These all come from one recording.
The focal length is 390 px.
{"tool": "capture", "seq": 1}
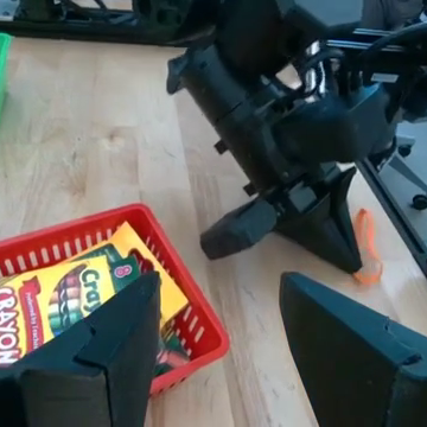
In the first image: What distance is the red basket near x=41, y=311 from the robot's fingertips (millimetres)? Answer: 131
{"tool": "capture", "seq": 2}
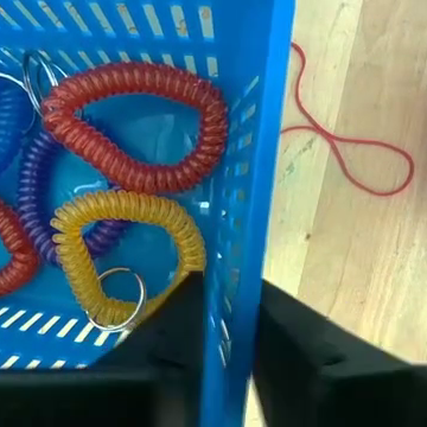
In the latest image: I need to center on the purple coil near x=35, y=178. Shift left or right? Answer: left
